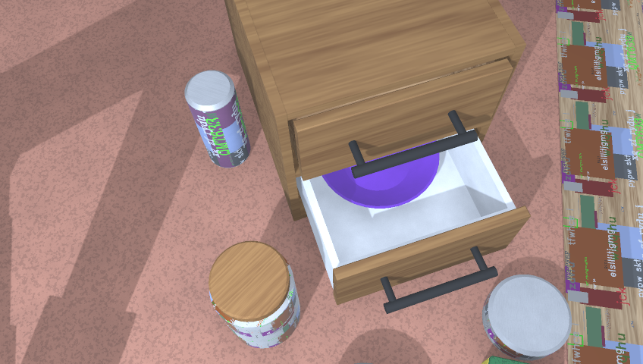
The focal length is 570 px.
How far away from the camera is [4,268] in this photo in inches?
25.72

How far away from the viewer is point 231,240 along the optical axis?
0.662 metres

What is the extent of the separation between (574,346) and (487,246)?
3.121 ft

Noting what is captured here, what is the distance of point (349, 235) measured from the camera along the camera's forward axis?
64.8cm

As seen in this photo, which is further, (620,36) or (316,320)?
(620,36)

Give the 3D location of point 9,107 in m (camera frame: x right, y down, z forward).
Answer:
(-0.416, -0.099, 0.754)

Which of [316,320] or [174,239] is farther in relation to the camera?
[174,239]

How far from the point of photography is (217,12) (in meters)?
0.819

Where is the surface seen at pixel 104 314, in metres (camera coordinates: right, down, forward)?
(-0.241, 0.147, 0.627)

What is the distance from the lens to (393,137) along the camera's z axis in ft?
1.782

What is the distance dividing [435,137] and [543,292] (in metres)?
0.198

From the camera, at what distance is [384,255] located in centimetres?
53.9

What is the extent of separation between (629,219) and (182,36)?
4.231 ft

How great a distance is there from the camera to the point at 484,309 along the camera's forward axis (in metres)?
0.607

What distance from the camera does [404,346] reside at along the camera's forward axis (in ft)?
1.981

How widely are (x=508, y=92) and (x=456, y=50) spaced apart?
10.97 inches

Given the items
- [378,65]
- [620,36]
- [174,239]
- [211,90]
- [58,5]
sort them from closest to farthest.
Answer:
1. [378,65]
2. [211,90]
3. [174,239]
4. [58,5]
5. [620,36]

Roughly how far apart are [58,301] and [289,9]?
0.411m

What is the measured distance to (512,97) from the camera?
0.742 metres

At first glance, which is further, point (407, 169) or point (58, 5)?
point (58, 5)

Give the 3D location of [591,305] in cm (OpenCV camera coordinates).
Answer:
(67.9, 30.9, 142.1)

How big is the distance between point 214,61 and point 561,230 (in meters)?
0.495

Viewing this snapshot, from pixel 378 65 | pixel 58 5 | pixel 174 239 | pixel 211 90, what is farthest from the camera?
pixel 58 5
